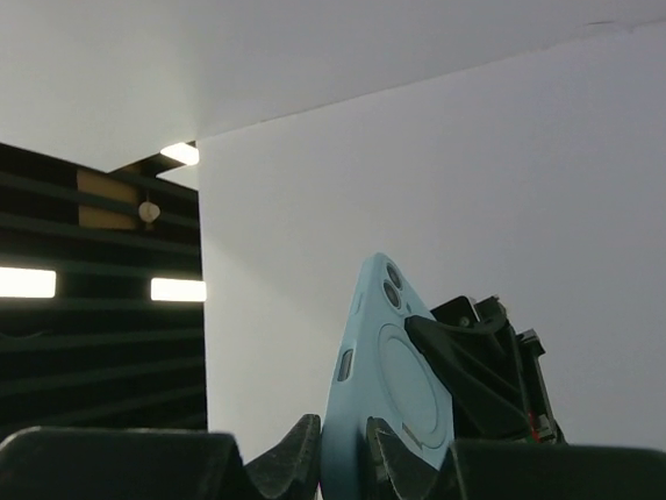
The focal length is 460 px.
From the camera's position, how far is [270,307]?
0.811m

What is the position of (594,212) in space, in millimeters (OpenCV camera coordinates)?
(370, -54, 634)

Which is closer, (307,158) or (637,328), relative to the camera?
(637,328)

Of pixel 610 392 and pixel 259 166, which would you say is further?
pixel 259 166

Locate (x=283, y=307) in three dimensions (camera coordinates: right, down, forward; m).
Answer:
(-0.087, 0.100, 0.804)

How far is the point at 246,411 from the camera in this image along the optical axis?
0.840 meters

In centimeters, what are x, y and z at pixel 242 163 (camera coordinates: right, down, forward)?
(-16.6, -15.9, 84.1)

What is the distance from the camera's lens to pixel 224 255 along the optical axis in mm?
847

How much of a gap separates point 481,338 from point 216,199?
700mm

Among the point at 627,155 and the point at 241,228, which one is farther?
the point at 241,228

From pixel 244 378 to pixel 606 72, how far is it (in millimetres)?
757

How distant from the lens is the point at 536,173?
0.663 meters

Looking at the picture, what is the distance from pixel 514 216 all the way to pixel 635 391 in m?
0.287

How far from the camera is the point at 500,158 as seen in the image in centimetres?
68.2

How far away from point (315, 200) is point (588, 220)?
0.422m

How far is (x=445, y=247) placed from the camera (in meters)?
0.699

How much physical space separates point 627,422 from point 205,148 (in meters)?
0.817

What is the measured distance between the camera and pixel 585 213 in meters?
0.638

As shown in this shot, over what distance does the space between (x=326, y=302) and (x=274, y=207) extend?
0.629 ft

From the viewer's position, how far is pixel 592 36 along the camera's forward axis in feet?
2.049

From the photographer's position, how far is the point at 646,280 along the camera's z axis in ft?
1.998
